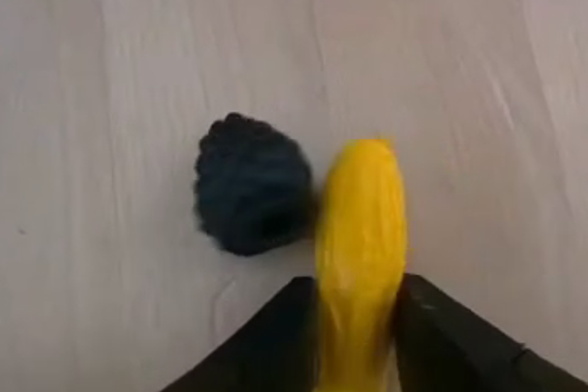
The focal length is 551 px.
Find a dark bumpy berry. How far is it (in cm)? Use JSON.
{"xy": [253, 185], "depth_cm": 9.5}
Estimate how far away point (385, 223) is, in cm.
9.3
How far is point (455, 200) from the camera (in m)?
0.10
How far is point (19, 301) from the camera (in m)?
0.09
